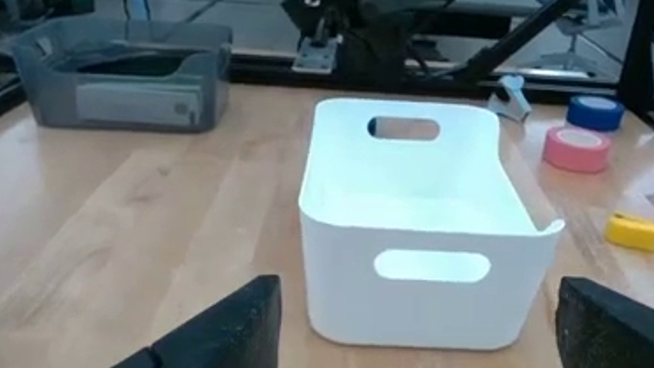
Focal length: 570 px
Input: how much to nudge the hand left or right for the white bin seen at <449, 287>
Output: The lateral offset of the white bin seen at <449, 287> from the gripper fingertips is 1.4 in right.
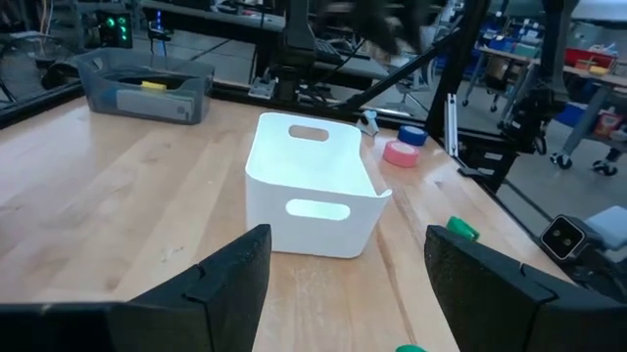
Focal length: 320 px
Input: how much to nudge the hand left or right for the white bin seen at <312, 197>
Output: The lateral offset of the white bin seen at <312, 197> from the gripper fingertips is 0.6 in left.
